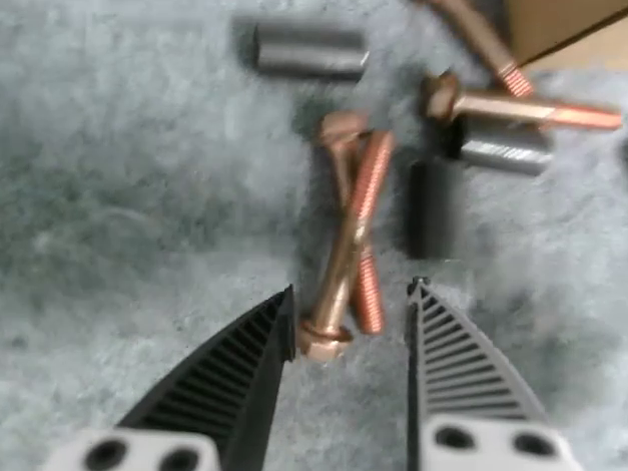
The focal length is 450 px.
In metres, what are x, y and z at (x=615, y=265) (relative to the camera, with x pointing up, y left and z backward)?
(-0.012, -0.120, -0.179)

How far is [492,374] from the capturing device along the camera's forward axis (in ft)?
0.30

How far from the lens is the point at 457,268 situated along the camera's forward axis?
0.537ft

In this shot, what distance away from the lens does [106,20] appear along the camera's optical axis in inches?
5.47

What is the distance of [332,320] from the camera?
0.461 ft

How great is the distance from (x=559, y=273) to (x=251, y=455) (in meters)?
0.14

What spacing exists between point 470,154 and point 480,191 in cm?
2.0

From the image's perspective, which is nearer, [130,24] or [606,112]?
[130,24]

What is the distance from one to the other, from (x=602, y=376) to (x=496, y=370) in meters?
0.12

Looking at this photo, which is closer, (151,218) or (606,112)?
(151,218)

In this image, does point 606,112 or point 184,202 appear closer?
point 184,202

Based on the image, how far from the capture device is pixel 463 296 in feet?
0.54

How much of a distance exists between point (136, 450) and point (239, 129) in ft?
0.33

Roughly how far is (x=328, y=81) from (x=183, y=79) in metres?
0.05

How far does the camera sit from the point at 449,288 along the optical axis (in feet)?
0.53

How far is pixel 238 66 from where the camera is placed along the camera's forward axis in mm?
148

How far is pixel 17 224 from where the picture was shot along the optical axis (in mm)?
132

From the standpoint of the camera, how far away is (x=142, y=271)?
0.14m

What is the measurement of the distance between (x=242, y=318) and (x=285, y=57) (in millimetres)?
79

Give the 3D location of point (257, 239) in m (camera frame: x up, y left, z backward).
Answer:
(-0.001, 0.018, -0.147)

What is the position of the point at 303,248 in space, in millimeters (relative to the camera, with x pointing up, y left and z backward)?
(-4, 3, -151)
